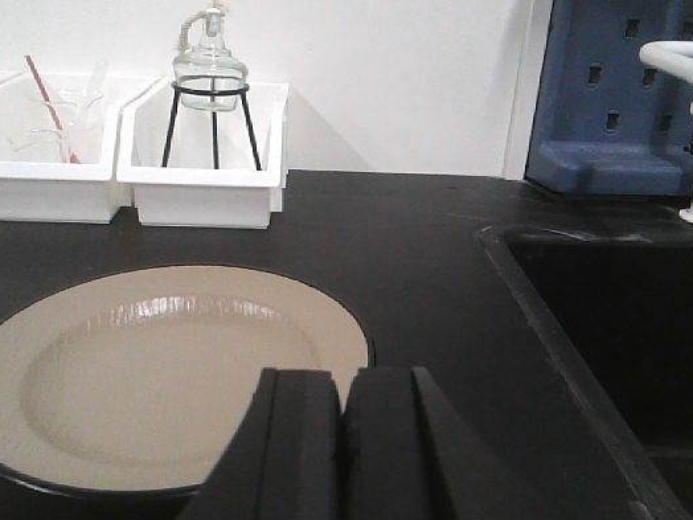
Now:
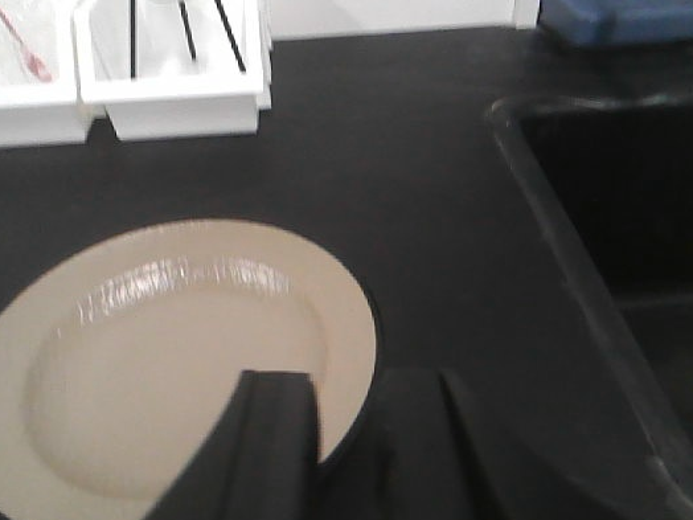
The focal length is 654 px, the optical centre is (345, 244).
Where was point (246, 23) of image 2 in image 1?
[270, 134]
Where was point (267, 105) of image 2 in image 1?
[279, 209]
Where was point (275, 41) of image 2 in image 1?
[291, 169]
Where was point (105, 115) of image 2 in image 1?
[131, 204]
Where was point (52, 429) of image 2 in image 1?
[45, 412]
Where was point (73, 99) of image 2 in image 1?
[107, 178]
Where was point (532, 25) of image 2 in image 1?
[519, 178]
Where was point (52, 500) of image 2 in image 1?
[39, 457]
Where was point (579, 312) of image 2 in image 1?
[563, 382]
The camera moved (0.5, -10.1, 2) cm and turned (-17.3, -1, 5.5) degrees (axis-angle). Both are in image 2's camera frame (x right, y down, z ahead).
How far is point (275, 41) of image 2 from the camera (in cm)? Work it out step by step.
In image 1: (291, 169)
Lens distortion: small
Without the rotation = (291, 169) rotated by (17.3, 1, -5.5) degrees = (281, -39)
Disparity in y = -39 - 41 = -80 px
Pixels from centre = -39 - 244 = -283 px
Depth = (focal length · move down - pixels from centre · move ahead) / disparity = (654 · (-10.1) - (-283) · 2) / (-80) = (-6605.4 - (-566)) / (-80) = -6039.4 / (-80) = 75.5 cm
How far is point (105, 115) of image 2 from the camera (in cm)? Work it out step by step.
In image 1: (131, 204)
Lens distortion: small
Without the rotation = (131, 204) rotated by (17.3, 1, -5.5) degrees = (118, 19)
Disparity in y = 19 - 115 = -96 px
Pixels from centre = 19 - 244 = -225 px
Depth = (focal length · move down - pixels from centre · move ahead) / disparity = (654 · (-10.1) - (-225) · 2) / (-96) = (-6605.4 - (-450)) / (-96) = -6155.4 / (-96) = 64.1 cm
